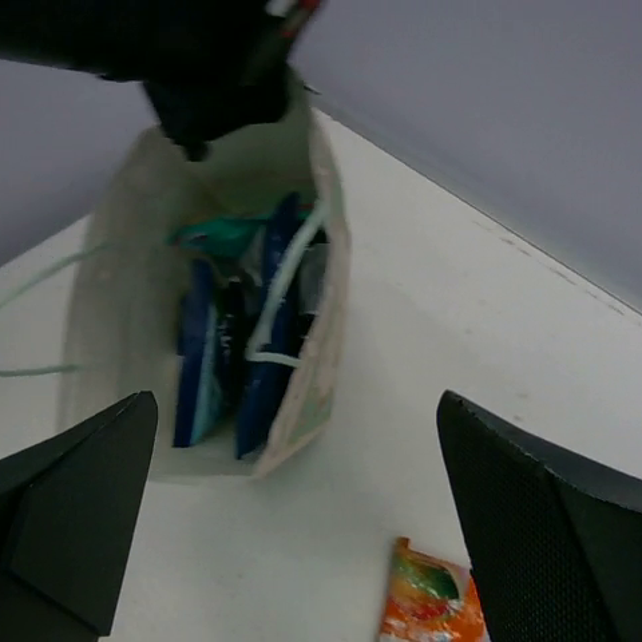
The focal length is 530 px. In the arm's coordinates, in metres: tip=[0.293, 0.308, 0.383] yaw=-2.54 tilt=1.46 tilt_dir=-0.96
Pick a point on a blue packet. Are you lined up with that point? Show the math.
Blue packet: pixel (268, 380)
Where the gripper would land if it went straight down: (319, 582)
Offset right in the image ≈ -0.027 m
Offset up in the image ≈ 0.095 m
Image right, in the arm's axes = (cos(yaw), sin(yaw)) = (cos(-2.54), sin(-2.54)) = (-0.824, -0.566)
Image up, in the arm's axes = (-sin(yaw), cos(yaw)) = (0.566, -0.824)
Move = offset right · image right + offset up · image up = -0.027 · (-0.824, -0.566) + 0.095 · (0.566, -0.824) = (0.076, -0.063) m
New position = tip + move = (0.293, 0.308) + (0.076, -0.063) = (0.369, 0.245) m
Distance to move = √(0.076² + (-0.063)²) = 0.099 m
Lined up (within 0.02 m)? 0.099 ≥ 0.02, so no
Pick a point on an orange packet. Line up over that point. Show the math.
Orange packet: pixel (431, 601)
Where the gripper would land if it went straight down: (319, 582)
Offset right in the image ≈ 0.091 m
Offset up in the image ≈ -0.019 m
Image right, in the arm's axes = (cos(yaw), sin(yaw)) = (cos(-2.54), sin(-2.54)) = (-0.824, -0.566)
Image up, in the arm's axes = (-sin(yaw), cos(yaw)) = (0.566, -0.824)
Move = offset right · image right + offset up · image up = 0.091 · (-0.824, -0.566) + (-0.019) · (0.566, -0.824) = (-0.086, -0.036) m
New position = tip + move = (0.293, 0.308) + (-0.086, -0.036) = (0.207, 0.272) m
Distance to move = √((-0.086)² + (-0.036)²) = 0.093 m
Lined up to begin with (within 0.02 m)? 0.093 ≥ 0.02, so no
